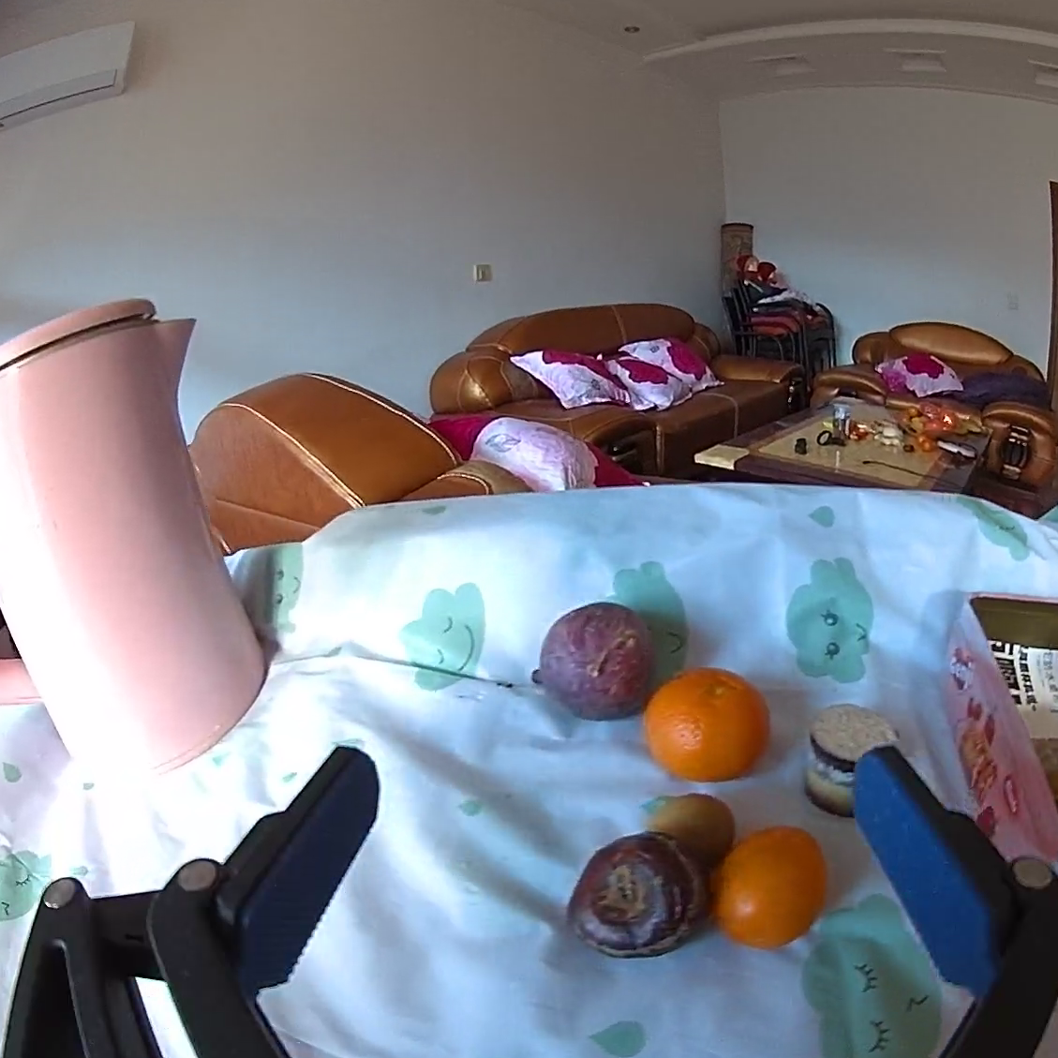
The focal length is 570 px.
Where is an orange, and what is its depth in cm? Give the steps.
Pixel: (705, 719)
Edges: (644, 724), (768, 724)
Apparent size = 768 - 644 = 124 px
True size ≈ 4.6 cm
Depth = focal length * true size / apparent size = 570 * 4.6 / 124 = 21.1 cm
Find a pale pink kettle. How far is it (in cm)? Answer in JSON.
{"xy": [132, 634], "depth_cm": 19.3}
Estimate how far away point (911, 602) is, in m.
0.26
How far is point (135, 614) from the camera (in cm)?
19.3
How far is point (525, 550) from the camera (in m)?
0.28
